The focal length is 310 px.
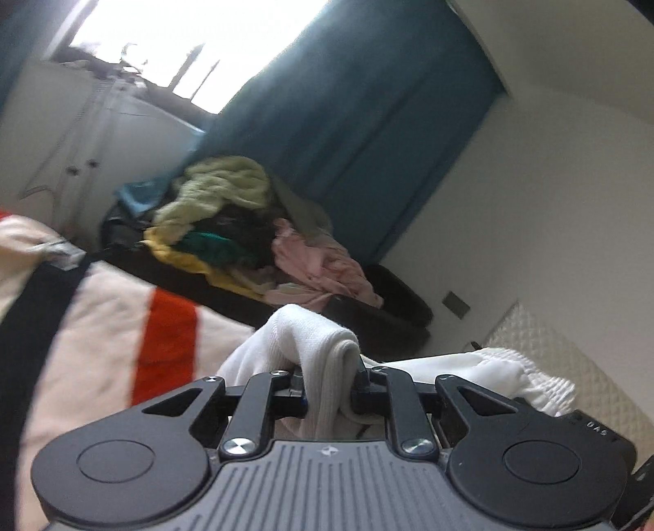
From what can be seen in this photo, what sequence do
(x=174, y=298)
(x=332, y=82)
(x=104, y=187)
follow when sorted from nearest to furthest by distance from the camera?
(x=174, y=298)
(x=104, y=187)
(x=332, y=82)

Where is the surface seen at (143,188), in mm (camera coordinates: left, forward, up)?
(814, 1113, 413)

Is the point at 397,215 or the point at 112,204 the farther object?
the point at 397,215

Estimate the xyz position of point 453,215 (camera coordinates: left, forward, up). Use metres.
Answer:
(-0.787, 1.817, 0.435)

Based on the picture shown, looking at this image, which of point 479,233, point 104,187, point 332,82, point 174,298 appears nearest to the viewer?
point 174,298

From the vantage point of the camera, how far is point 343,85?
1.360m

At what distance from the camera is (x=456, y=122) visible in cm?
174.8

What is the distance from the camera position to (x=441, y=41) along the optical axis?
1364 millimetres

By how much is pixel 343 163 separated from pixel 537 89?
1612 millimetres

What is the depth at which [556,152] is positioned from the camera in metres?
1.328

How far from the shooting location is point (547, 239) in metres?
1.285

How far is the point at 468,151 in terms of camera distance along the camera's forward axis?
72.92 inches

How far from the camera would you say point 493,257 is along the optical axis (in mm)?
1515

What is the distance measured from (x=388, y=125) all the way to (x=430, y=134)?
340 millimetres

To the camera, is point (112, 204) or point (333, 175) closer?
point (112, 204)

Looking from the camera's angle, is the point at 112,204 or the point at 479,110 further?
the point at 479,110

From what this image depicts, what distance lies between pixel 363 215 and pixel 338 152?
17.82 inches

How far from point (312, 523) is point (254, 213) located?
126.8 cm

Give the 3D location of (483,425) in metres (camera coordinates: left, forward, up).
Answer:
(-0.038, 0.064, -0.035)

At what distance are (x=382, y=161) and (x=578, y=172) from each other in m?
1.194

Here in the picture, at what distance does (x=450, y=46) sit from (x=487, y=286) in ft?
5.015

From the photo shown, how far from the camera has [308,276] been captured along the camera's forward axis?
1.238m

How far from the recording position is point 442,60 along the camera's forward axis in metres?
1.449
